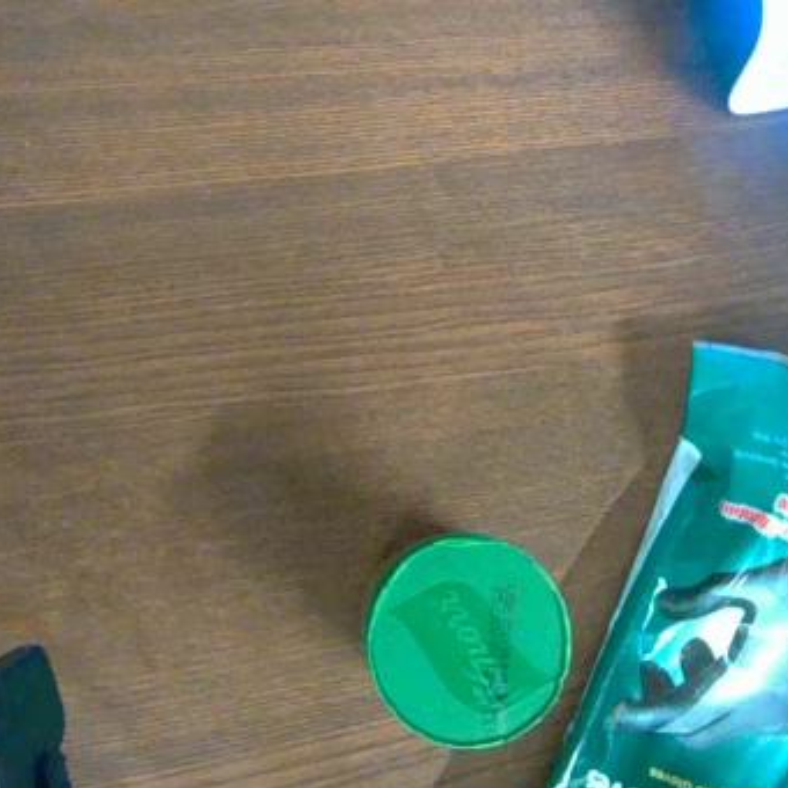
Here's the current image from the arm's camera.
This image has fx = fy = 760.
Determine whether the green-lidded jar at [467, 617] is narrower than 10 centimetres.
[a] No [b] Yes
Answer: [b] Yes
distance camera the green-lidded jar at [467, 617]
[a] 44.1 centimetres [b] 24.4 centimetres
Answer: [b] 24.4 centimetres
